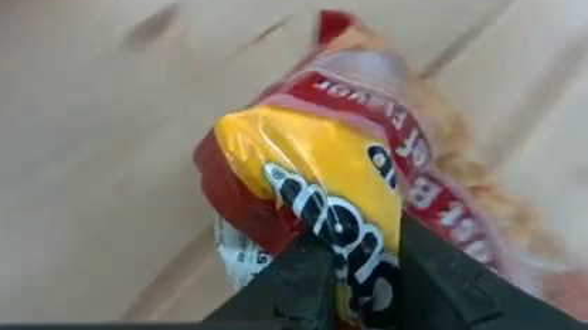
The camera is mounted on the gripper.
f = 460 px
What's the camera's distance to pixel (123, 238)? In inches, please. I'd estimate 5.5 inches.
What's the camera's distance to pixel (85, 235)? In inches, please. I'd estimate 5.5 inches.
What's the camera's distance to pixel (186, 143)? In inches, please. I'd estimate 6.0 inches.
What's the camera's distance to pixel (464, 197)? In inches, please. I'd estimate 4.8 inches.
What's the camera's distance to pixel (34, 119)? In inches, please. I'd estimate 5.8 inches.
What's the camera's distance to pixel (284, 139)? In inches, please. I'd estimate 3.5 inches.
